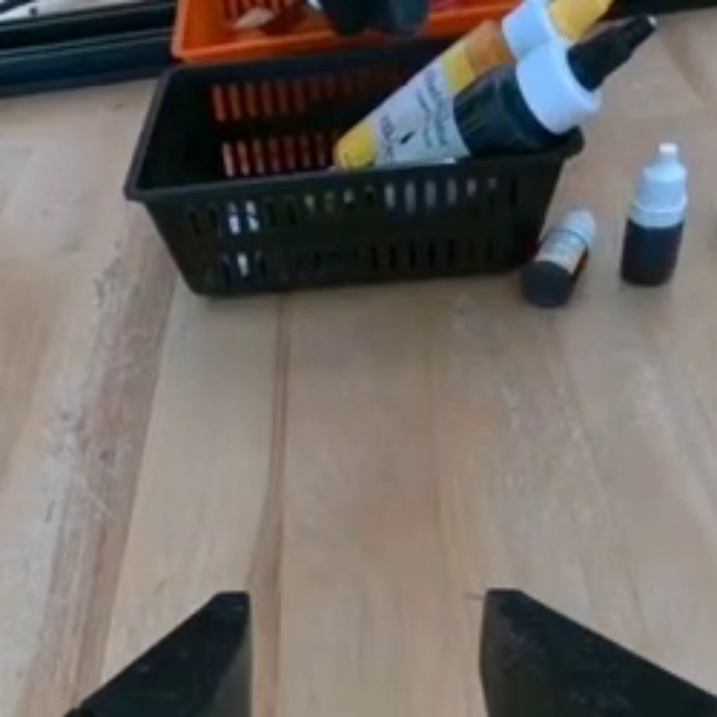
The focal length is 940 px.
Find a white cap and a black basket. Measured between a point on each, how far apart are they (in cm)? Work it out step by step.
White cap: at (661, 196), depth ≈ 31.0 cm
Black basket: at (273, 222), depth ≈ 33.4 cm
Gap across the image ≈ 12.9 cm
Depth gap = 33.4 - 31.0 = 2.4 cm
Total distance = √(gap across the image² + depth gap²) = √(12.9² + 2.4²) = 13.1 cm
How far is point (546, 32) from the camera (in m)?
0.289
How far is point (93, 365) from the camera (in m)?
0.353
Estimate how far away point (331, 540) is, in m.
0.273
